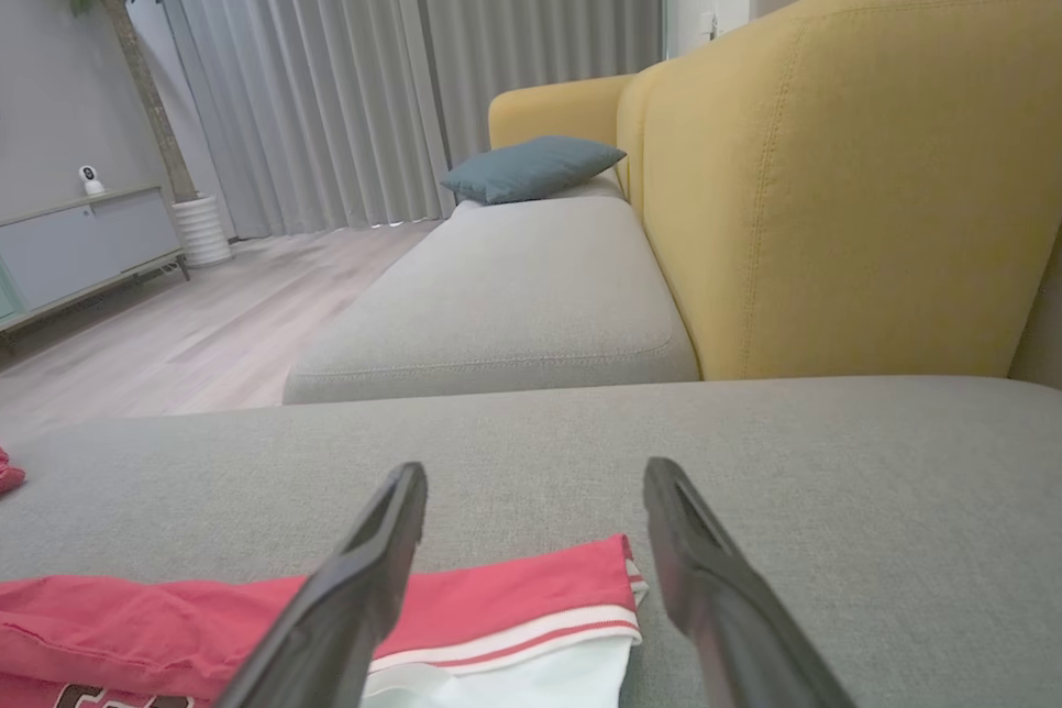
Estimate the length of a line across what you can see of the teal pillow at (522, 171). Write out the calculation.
Real size ~ 53.4 cm
Opposite edges: (453, 191), (612, 147)
Size in the image = sqrt((612 - 453)**2 + (191 - 147)**2) = 165 px
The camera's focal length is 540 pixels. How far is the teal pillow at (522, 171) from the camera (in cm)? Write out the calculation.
Depth = focal length * real size / size in the image = 540 * 53.4 / 165 = 174.8 cm
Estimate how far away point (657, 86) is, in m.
1.247
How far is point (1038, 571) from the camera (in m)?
0.264
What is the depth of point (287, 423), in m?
0.506
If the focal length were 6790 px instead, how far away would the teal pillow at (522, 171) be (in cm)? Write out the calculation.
Depth = focal length * real size / size in the image = 6790 * 53.4 / 165 = 2197.5 cm
